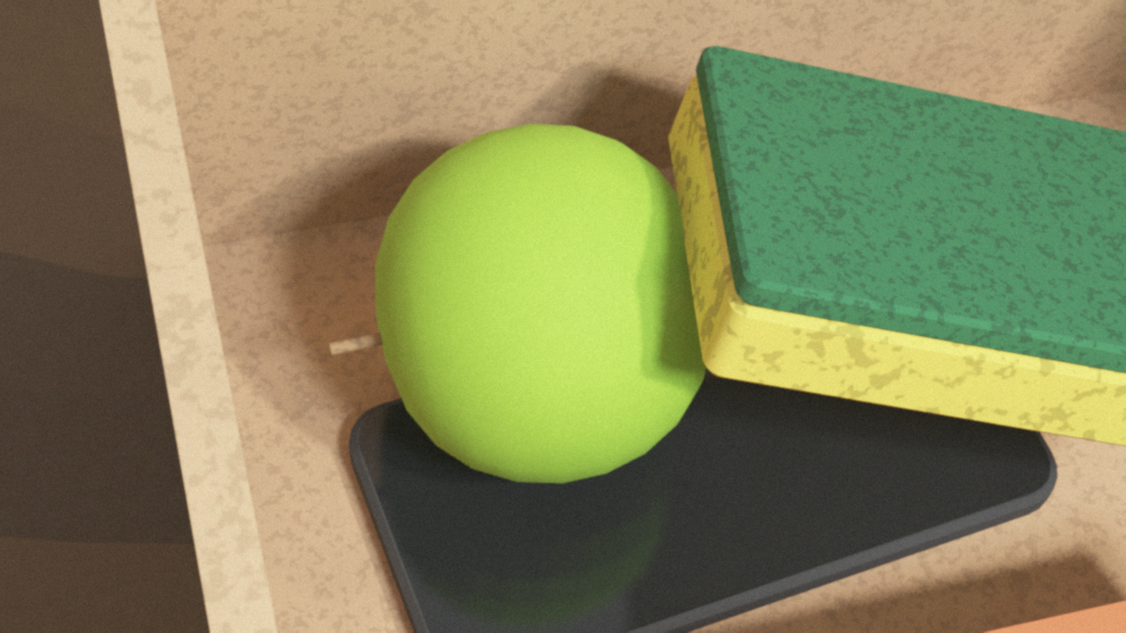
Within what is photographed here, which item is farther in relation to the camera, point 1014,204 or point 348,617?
point 348,617

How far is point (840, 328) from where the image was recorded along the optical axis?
34.2 centimetres

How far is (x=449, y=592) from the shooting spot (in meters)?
0.397

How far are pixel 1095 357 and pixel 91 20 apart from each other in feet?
0.856

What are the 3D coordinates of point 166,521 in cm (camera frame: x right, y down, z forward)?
(-8.3, 4.3, 41.3)

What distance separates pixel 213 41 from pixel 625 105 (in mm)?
98

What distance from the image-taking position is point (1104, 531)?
0.424 meters

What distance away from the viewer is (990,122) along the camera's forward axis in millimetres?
392

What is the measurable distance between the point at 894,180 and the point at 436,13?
0.099 metres

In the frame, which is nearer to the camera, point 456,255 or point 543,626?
point 456,255

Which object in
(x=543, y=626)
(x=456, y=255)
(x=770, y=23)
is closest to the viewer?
(x=456, y=255)

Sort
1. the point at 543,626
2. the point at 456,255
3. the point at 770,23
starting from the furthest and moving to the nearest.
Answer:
the point at 770,23 > the point at 543,626 > the point at 456,255

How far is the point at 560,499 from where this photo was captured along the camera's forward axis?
0.410m

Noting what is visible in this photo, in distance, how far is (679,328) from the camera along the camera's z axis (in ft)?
1.208

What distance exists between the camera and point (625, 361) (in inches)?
14.27

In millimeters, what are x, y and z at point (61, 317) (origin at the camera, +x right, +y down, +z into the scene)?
(-111, 0, 437)

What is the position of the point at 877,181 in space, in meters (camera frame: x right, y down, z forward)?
(0.058, -0.025, 0.365)

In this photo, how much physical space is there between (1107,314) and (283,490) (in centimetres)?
17.2

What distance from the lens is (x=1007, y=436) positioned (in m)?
0.425

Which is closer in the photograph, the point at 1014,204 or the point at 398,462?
the point at 1014,204

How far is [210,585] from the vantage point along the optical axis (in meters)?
0.224

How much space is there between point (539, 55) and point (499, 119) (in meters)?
0.021

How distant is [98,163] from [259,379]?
7.2 centimetres
